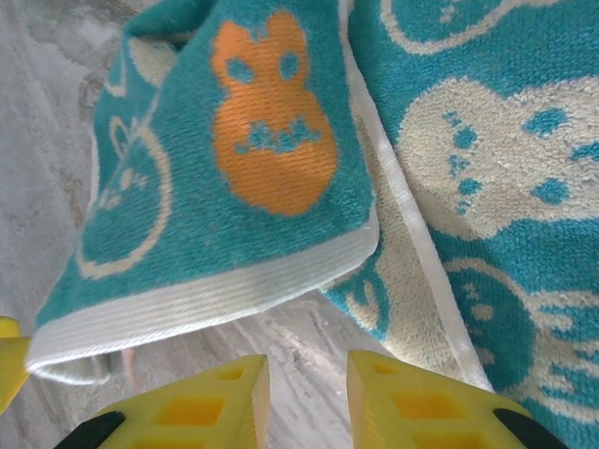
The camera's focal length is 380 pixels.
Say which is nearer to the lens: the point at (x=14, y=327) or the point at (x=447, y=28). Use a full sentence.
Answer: For the point at (x=14, y=327) versus the point at (x=447, y=28), closer to the camera is the point at (x=447, y=28).
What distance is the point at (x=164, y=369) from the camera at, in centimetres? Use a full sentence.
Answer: The distance from the camera to the point at (x=164, y=369) is 20.3 cm.
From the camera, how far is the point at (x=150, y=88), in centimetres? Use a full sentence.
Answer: The point at (x=150, y=88) has a depth from the camera of 16.0 cm.
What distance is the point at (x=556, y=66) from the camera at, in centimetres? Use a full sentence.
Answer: Relative to the camera, the point at (x=556, y=66) sits at a depth of 9.4 cm.
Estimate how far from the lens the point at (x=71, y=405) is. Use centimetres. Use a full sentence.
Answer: The point at (x=71, y=405) has a depth from the camera of 24.3 cm.
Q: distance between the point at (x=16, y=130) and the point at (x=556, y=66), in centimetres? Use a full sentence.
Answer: The point at (x=16, y=130) and the point at (x=556, y=66) sit about 33.6 cm from each other.
